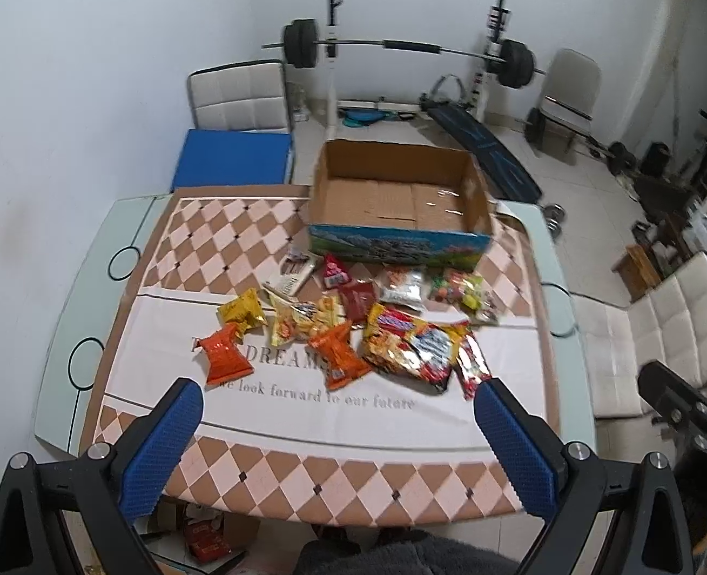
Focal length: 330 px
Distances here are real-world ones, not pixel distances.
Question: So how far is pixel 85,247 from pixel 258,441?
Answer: Roughly 27 inches.

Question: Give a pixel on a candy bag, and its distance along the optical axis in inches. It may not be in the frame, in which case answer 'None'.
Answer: 457,289, 24 inches

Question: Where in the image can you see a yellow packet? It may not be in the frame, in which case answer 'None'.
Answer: 241,312

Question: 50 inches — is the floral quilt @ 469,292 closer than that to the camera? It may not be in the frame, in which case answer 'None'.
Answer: None

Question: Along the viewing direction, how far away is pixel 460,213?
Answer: It's roughly 29 inches from the lens.

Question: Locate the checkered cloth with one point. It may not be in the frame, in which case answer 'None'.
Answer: 281,478

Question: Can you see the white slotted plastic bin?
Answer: no

